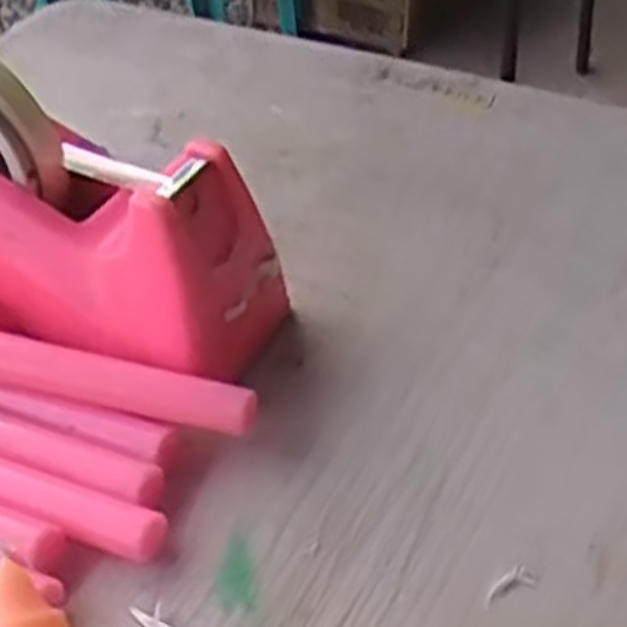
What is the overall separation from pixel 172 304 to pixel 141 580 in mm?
107

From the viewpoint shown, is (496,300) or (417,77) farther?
(417,77)

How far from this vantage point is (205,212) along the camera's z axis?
420 millimetres

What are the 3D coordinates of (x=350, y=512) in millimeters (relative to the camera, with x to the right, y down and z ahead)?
(14, 76, 394)

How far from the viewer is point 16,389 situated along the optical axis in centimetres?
43.6

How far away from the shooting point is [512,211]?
1.721 feet

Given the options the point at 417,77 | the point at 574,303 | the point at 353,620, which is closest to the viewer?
the point at 353,620

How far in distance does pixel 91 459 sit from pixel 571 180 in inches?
11.08

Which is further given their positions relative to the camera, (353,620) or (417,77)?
(417,77)

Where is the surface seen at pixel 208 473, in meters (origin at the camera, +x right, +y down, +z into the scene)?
(-0.042, 0.064, 0.417)

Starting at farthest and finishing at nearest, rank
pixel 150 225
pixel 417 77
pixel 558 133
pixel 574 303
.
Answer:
1. pixel 417 77
2. pixel 558 133
3. pixel 574 303
4. pixel 150 225

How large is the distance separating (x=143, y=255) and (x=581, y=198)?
23.3 cm

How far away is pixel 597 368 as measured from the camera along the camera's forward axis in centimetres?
44.1

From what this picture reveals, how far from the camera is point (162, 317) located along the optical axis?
42.1 centimetres

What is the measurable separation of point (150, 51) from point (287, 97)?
112 mm

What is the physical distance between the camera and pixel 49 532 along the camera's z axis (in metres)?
0.381

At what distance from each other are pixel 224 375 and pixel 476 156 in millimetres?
207

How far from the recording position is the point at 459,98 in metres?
0.618

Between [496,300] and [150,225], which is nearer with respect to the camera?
[150,225]

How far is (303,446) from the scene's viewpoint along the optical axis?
42.1 centimetres

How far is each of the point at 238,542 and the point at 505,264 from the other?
194 mm

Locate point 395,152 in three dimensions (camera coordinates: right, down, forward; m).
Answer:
(0.044, -0.084, 0.566)

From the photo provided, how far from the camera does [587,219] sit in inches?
20.35
